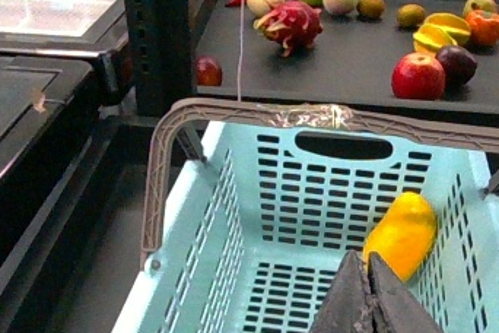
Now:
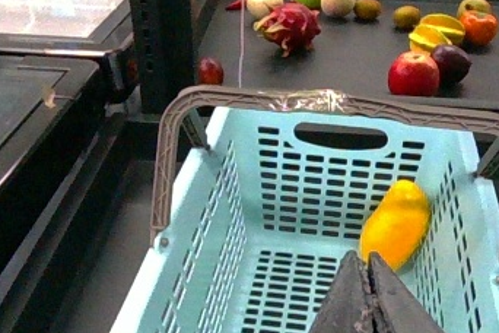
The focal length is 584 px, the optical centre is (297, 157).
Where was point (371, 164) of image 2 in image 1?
[375, 175]
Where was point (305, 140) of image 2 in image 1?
[306, 149]
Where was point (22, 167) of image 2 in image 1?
[9, 176]
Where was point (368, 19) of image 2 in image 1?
[371, 18]
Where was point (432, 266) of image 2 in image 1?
[438, 284]
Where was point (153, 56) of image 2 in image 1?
[149, 57]
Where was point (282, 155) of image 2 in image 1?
[282, 164]
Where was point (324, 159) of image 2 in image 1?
[326, 169]
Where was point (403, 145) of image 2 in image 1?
[409, 155]
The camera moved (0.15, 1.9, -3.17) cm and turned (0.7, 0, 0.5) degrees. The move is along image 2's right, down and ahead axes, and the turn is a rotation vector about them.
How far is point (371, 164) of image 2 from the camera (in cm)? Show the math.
Match in image 1: (375, 175)
Lens distortion: small
Without the rotation = (375, 175) rotated by (-0.7, 0, -0.5) degrees = (375, 181)
Disparity in y = 181 - 164 = 17 px
Pixels from centre = 181 - 157 = 24 px
Depth = (focal length * move down - pixels from centre * move ahead) / disparity = (584 * 1.9 - 24 * (-3.17)) / 17 = (1109.6 - (-76.08)) / 17 = 1185.68 / 17 = 69.7 cm
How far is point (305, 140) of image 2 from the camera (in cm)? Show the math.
Match in image 1: (306, 149)
Lens distortion: small
Without the rotation = (306, 149) rotated by (-0.7, 0, -0.5) degrees = (306, 156)
Disparity in y = 156 - 140 = 16 px
Pixels from centre = 156 - 157 = -1 px
Depth = (focal length * move down - pixels from centre * move ahead) / disparity = (584 * 1.9 - (-1) * (-3.17)) / 16 = (1109.6 - 3.17) / 16 = 1106.43 / 16 = 69.2 cm
